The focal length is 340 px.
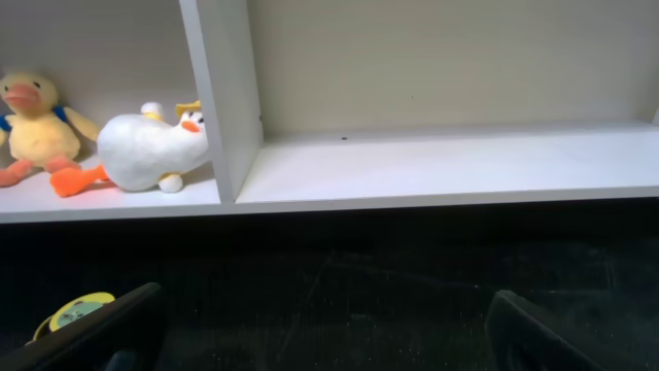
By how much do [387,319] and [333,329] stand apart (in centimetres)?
4.9

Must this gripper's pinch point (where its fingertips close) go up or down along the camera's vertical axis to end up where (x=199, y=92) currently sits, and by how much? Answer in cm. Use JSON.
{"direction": "up", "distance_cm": 10.8}

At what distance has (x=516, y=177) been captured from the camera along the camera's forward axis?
32.8cm

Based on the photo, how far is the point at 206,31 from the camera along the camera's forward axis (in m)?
0.263

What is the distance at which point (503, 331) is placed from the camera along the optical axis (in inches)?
3.48

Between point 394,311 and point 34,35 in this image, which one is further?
point 34,35

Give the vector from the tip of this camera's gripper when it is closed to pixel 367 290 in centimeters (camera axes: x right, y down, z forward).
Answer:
(3.8, 6.8, 23.0)

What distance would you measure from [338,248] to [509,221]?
214 millimetres

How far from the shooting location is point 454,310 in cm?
30.1

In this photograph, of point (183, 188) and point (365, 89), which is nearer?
point (183, 188)

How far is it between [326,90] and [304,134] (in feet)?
0.217

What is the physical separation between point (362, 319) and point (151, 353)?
23.6 centimetres

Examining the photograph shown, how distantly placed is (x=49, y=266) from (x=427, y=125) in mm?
500

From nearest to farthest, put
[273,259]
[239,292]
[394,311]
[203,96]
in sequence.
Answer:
[203,96] < [394,311] < [239,292] < [273,259]

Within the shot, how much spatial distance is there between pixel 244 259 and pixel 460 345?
23.4 centimetres

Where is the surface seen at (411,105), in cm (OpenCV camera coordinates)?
(11.1, -11.1, 44.9)

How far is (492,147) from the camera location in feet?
1.293

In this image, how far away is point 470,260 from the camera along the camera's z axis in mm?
358

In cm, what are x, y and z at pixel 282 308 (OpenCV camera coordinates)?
(-4.2, 11.2, 31.6)

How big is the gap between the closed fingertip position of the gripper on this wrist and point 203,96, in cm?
22.7

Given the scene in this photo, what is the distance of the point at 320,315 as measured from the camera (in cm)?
30.5

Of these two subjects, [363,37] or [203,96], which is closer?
[203,96]

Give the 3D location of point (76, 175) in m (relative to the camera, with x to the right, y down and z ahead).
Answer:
(-0.257, -0.013, 0.342)

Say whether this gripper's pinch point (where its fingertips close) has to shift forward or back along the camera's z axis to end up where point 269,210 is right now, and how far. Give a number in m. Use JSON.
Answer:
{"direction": "forward", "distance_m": 0.217}

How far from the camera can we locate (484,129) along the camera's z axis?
1.464 ft

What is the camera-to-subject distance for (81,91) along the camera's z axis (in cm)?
41.7

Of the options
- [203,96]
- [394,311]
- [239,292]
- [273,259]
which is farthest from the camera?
[273,259]
